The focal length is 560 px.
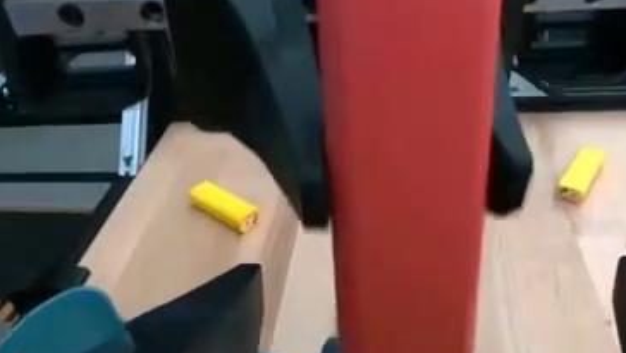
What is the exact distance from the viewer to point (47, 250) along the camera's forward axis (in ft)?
6.106

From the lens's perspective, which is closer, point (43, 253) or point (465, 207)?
point (465, 207)

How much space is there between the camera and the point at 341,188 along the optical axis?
0.080m

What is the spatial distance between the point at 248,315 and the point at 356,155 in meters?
0.036

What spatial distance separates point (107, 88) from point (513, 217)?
1.251 ft

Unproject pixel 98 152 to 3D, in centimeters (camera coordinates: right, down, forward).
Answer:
(-86.4, -9.6, 234.1)

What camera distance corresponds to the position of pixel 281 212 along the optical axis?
510 millimetres

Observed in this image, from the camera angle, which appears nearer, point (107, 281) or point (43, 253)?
point (107, 281)

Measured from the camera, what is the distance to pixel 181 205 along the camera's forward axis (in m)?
0.536

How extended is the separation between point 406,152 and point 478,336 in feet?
1.085

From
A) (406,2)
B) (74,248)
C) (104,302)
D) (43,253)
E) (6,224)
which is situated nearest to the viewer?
(406,2)

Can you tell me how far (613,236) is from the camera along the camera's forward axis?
0.433m

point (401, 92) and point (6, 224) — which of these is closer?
point (401, 92)

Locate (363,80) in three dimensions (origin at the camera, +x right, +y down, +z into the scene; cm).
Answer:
(0.7, -1.2, 7.2)

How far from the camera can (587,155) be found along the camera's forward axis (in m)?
0.506

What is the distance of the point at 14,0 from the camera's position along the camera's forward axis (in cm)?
14.9

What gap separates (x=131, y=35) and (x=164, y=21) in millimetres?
21

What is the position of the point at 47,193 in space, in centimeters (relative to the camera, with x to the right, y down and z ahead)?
(-97.5, 6.5, 213.4)

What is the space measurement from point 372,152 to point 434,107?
0.034ft

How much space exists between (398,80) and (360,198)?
1.8cm

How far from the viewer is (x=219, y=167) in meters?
0.583

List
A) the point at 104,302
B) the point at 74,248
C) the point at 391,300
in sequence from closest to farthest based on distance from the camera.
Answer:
the point at 391,300
the point at 104,302
the point at 74,248

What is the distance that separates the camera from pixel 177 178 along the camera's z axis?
57.6 cm
